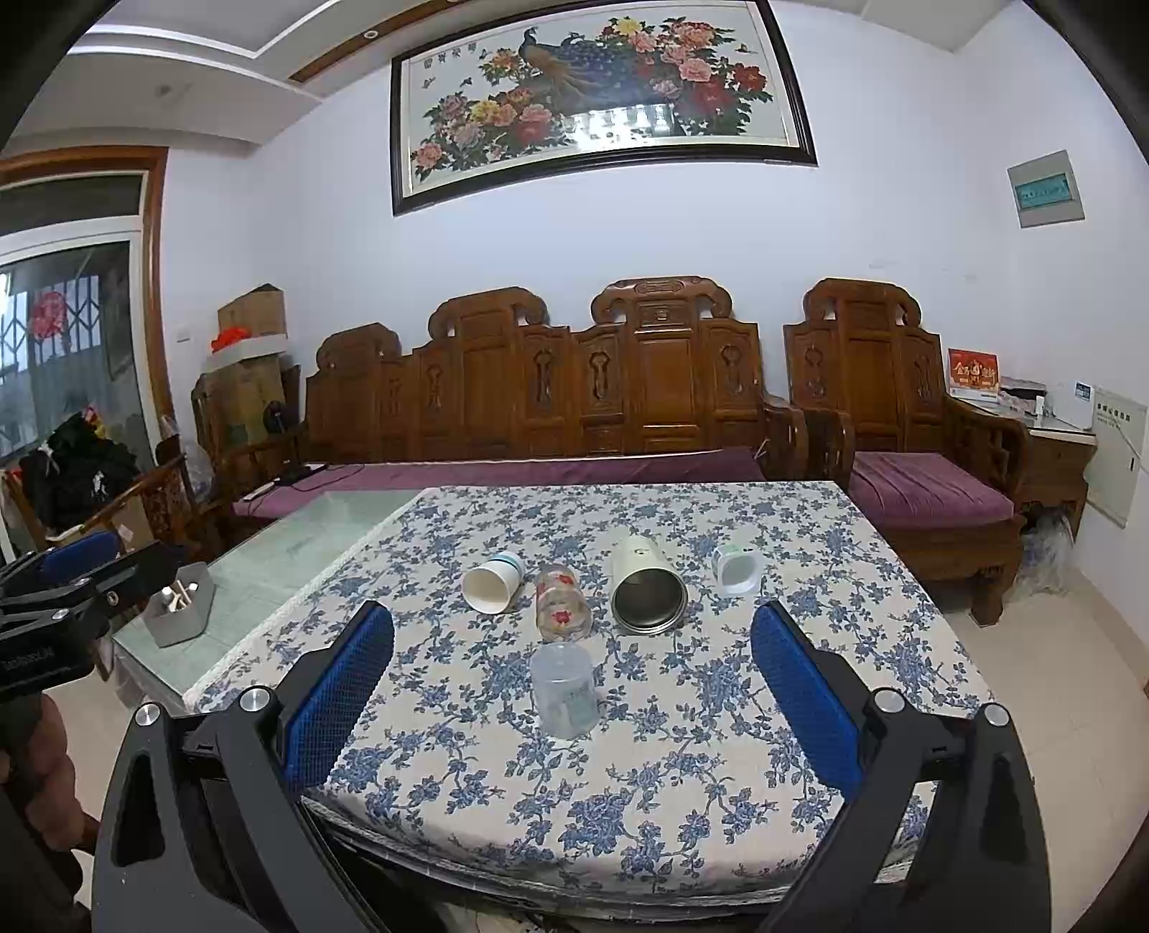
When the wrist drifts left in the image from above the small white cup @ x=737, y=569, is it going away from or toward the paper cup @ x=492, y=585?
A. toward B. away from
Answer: A
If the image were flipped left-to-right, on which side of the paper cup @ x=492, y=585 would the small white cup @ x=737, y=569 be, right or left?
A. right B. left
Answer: B
